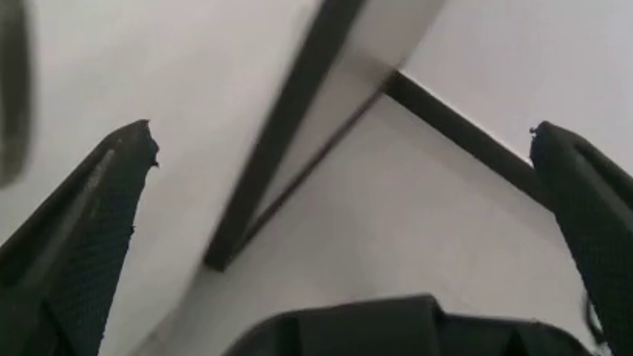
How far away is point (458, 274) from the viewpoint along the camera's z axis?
1100mm

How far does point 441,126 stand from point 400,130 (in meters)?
0.162

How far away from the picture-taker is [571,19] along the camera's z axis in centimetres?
111.5

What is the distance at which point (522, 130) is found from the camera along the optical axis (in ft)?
4.255

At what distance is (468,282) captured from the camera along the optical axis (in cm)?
109.6

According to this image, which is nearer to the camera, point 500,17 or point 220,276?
point 220,276

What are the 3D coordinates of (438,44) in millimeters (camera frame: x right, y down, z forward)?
(307, -339, 1270)

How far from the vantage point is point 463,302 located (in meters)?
1.050

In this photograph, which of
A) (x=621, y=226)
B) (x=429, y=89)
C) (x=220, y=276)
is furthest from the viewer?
(x=429, y=89)

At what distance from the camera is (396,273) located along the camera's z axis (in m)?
1.023

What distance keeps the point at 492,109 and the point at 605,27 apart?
0.313 metres

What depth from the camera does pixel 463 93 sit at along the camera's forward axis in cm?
131.5

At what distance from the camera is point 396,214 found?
111.5 centimetres

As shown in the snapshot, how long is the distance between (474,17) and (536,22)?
13.8 centimetres

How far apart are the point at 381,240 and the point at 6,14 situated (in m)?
0.961

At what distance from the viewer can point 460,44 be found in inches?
49.12

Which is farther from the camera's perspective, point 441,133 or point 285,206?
point 441,133

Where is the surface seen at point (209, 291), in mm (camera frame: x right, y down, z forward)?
(-174, 183, 820)

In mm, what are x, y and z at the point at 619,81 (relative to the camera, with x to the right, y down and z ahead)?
(684, -219, 1141)

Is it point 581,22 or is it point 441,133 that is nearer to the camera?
point 581,22

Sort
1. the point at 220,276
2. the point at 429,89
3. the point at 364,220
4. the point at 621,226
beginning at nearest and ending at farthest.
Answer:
1. the point at 621,226
2. the point at 220,276
3. the point at 364,220
4. the point at 429,89

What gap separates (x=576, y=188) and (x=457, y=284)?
40.07 inches

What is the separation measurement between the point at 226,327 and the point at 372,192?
0.457 m
